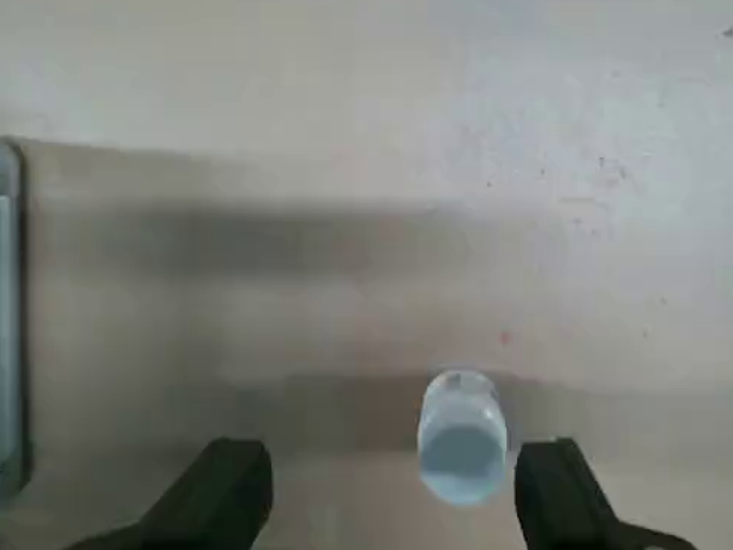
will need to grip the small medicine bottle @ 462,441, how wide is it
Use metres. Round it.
0.03
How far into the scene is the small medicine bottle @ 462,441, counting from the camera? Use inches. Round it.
7
